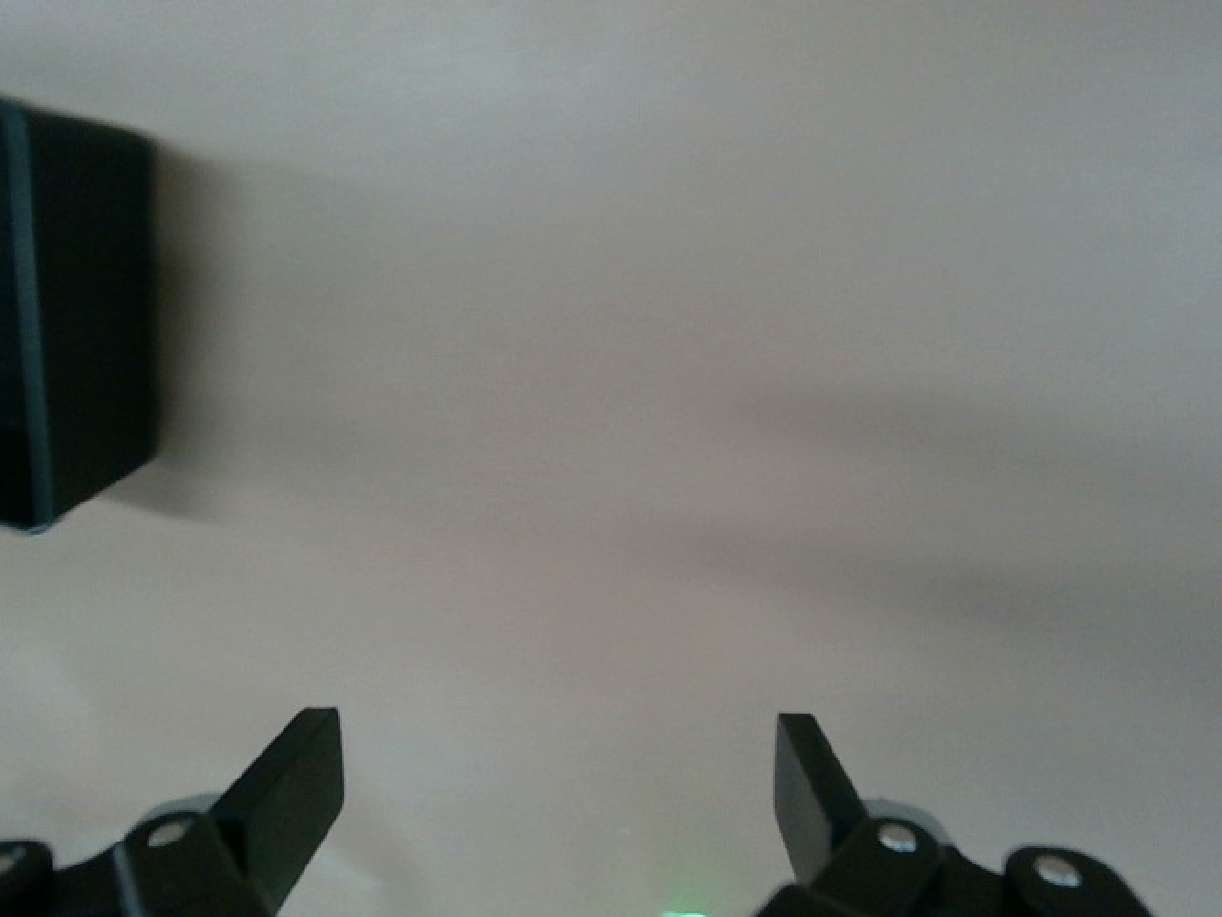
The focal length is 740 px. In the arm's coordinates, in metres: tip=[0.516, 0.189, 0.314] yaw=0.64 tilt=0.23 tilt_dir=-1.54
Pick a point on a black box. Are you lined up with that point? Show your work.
Black box: at (79, 381)
Going straight down, the gripper lands at: (660, 406)
Offset right in the image ~ -0.336 m
Offset up in the image ~ 0.024 m
Image right, in the arm's axes = (cos(yaw), sin(yaw)) = (cos(0.64), sin(0.64)) = (0.802, 0.597)
Image up, in the arm's axes = (-sin(yaw), cos(yaw)) = (-0.597, 0.802)
Move = offset right * image right + offset up * image up = -0.336 * (0.802, 0.597) + 0.024 * (-0.597, 0.802) = (-0.284, -0.181) m
Target = tip + move = (0.516, 0.189) + (-0.284, -0.181) = (0.232, 0.008) m
Distance to move = sqrt((-0.284)**2 + (-0.181)**2) = 0.337 m
Lined up (within 0.02 m)? 0.337 >= 0.02, so no
